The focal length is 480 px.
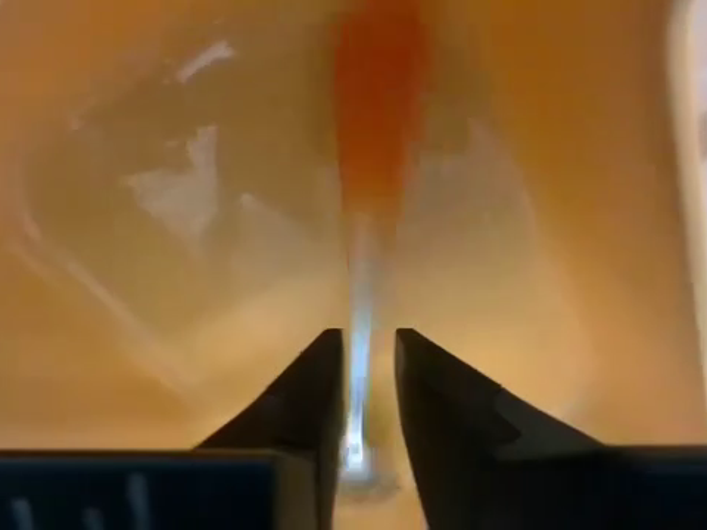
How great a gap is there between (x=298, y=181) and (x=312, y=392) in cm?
6.1

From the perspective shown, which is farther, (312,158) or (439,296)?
(439,296)

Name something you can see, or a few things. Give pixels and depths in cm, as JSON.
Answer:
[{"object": "orange-handled spoon", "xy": [373, 133], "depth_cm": 11.4}]

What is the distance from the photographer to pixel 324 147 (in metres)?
0.114

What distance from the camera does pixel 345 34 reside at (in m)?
0.100

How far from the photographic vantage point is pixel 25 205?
0.364ft

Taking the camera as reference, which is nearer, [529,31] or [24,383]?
[529,31]

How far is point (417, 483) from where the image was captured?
0.088 meters

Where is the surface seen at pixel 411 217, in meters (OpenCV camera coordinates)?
(0.015, -0.013, 0.129)

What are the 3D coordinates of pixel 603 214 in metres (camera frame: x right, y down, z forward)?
(0.070, -0.014, 0.138)

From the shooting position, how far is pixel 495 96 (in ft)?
0.373

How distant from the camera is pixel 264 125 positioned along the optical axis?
108mm

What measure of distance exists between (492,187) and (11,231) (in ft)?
0.404

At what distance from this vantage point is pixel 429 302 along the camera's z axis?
14.7cm

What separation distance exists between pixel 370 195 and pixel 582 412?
131mm

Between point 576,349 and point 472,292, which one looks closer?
point 472,292

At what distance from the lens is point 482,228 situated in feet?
0.440

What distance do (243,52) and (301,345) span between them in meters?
0.085
